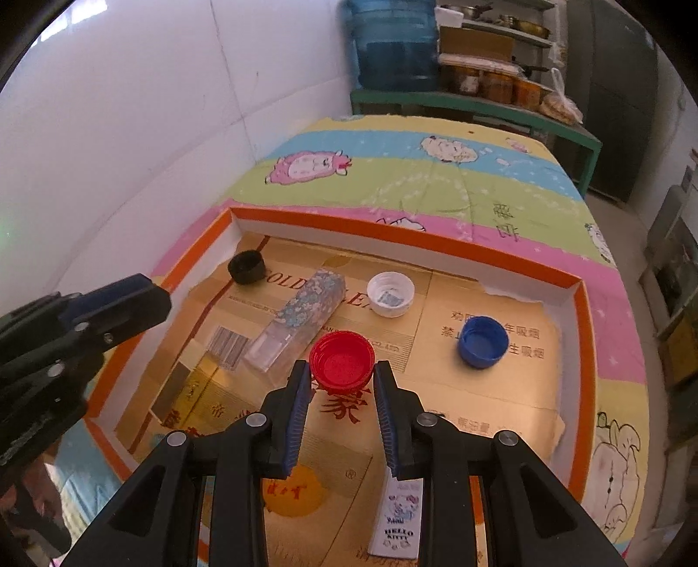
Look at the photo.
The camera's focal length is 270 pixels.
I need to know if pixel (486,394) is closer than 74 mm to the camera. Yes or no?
no

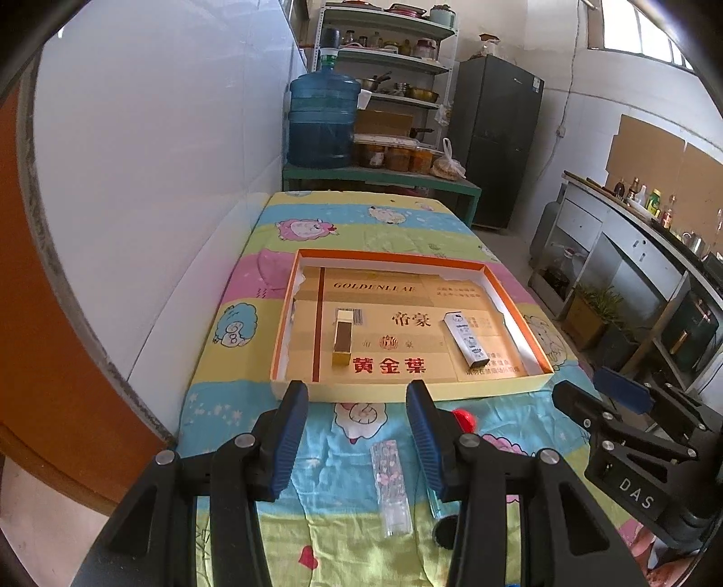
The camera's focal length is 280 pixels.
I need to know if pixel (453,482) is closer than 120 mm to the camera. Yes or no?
yes

